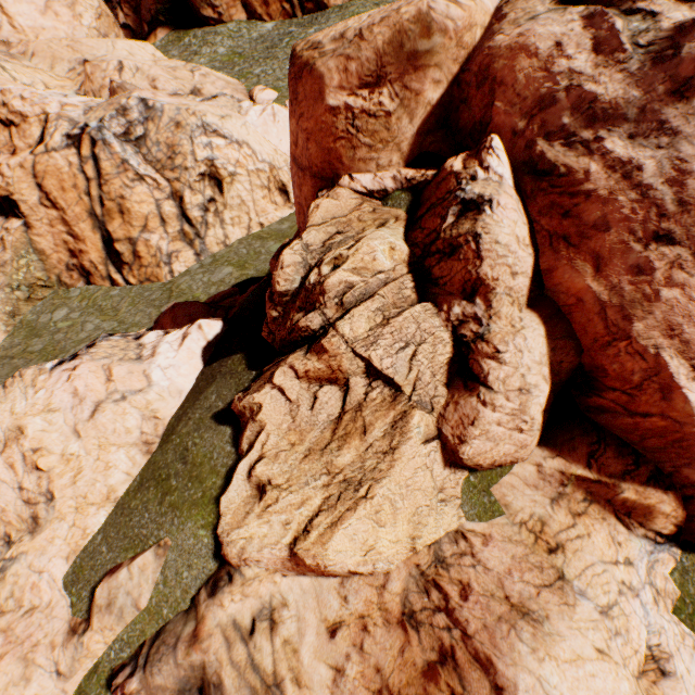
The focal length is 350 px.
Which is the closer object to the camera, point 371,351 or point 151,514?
point 371,351

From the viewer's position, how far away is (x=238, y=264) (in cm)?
1902

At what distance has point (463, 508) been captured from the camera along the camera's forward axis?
5.86 m

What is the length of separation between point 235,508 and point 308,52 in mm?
8819

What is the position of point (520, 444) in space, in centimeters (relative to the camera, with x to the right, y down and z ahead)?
(283, 159, 568)

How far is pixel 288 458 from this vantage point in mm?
6148

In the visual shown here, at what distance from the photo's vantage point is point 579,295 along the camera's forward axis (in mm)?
5379

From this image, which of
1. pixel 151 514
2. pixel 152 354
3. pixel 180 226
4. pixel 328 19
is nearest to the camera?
pixel 151 514

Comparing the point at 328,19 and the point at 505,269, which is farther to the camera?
the point at 328,19

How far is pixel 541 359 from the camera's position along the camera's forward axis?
18.3 feet

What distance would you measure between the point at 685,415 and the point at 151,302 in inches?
787

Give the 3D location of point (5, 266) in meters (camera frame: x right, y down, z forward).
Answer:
(-17.86, -4.23, 18.17)

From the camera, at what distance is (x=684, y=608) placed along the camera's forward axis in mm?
5105

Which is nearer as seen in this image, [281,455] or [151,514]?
[281,455]

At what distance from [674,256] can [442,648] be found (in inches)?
237

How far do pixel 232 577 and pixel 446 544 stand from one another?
3516mm

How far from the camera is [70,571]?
6.46m

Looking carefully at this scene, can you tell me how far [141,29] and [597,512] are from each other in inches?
2898

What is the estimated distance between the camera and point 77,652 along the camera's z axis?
5617 mm

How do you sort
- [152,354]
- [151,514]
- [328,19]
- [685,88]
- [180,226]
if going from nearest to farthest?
[685,88] < [151,514] < [152,354] < [180,226] < [328,19]

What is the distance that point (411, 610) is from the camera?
4.99 m

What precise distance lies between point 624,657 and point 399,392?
439 centimetres

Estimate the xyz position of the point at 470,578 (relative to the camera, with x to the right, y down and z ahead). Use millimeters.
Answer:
(1800, 3370, 5074)
